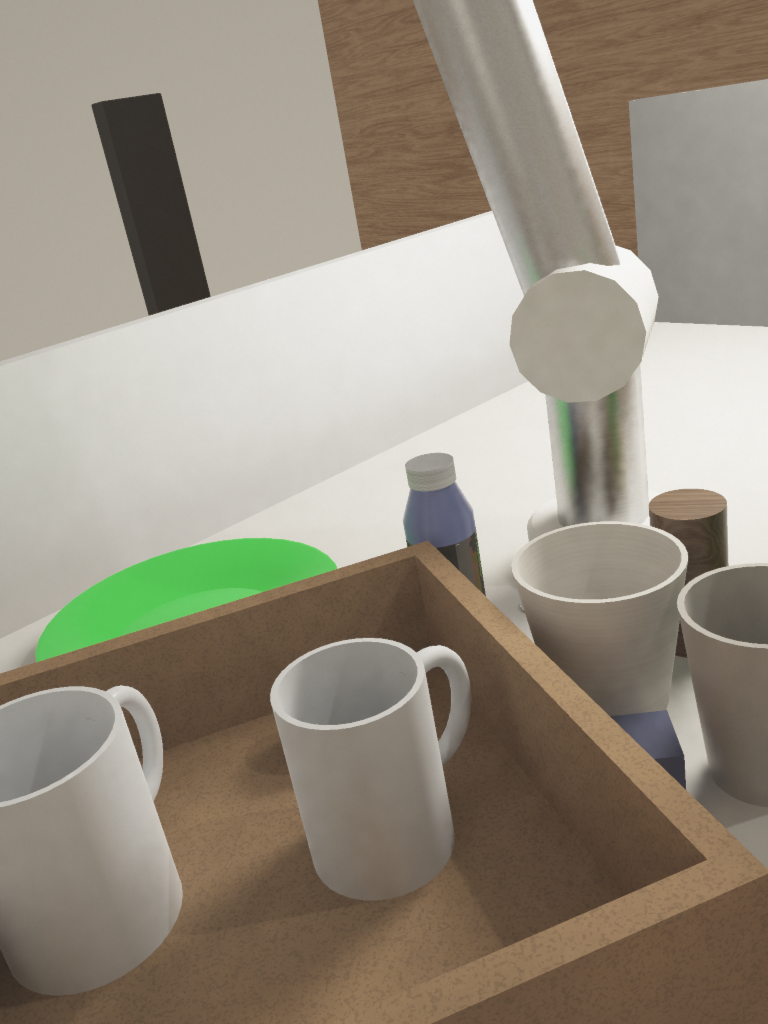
| the mug near (371, 763)-the cup near (611, 631) closer to camera | the mug |
| the spot at (630, 385)-the spot at (504, 870) closer to camera | the spot at (504, 870) |
| the spot at (495, 584)-the spot at (644, 372) closer to camera | the spot at (495, 584) |
